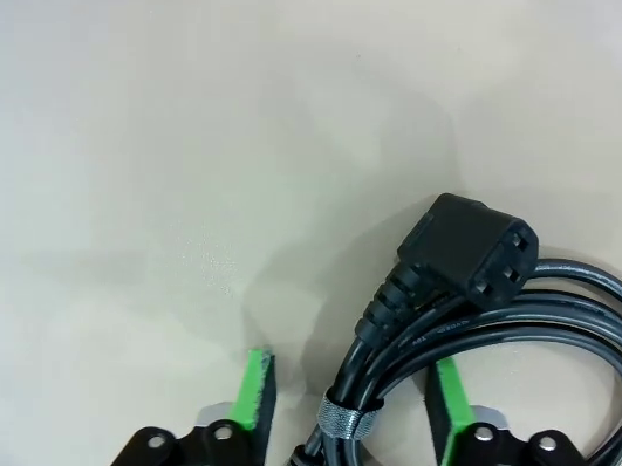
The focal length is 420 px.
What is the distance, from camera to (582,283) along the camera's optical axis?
0.409 ft

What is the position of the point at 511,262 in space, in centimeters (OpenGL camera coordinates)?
(4.6, -0.6, -8.9)

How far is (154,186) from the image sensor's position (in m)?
0.132

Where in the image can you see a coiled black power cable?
[533,320]

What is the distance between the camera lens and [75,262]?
144 mm

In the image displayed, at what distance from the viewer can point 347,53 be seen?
0.376 feet

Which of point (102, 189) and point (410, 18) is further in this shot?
point (102, 189)

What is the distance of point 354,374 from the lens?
0.407 feet

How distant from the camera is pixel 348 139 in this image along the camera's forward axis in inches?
4.79

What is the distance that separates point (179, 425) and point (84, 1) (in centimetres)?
16.9

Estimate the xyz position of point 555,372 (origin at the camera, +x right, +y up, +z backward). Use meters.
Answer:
(0.093, -0.052, -0.135)

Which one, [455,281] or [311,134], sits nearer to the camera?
[455,281]

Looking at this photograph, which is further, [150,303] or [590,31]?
[150,303]

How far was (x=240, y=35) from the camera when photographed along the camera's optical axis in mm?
116

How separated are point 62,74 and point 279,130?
3.27 inches

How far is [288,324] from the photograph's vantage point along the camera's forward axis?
0.140m

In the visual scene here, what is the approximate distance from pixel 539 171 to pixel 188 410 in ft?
0.515

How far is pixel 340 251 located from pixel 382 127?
4.0 centimetres
